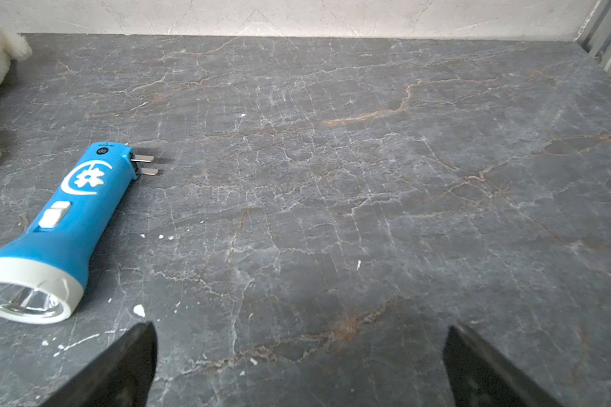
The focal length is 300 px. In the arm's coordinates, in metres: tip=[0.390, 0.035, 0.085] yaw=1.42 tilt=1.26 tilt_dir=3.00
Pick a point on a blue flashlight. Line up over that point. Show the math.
Blue flashlight: at (28, 284)
Spot straight below the gripper: (310, 390)
Error right in the image ~ -0.136 m
Error up in the image ~ 0.033 m
Image right, in the arm's axes = (cos(yaw), sin(yaw)) = (cos(1.42), sin(1.42)) = (0.150, 0.989)
Image up, in the arm's axes = (-sin(yaw), cos(yaw)) = (-0.989, 0.150)
Move = error right * image right + error up * image up = -0.136 * (0.150, 0.989) + 0.033 * (-0.989, 0.150) = (-0.053, -0.130) m
New position = tip + move = (0.390, 0.035) + (-0.053, -0.130) = (0.337, -0.095) m
Length of the move = sqrt((-0.053)**2 + (-0.130)**2) = 0.140 m
Lined up before moving (within 0.02 m)? 0.140 >= 0.02, so no
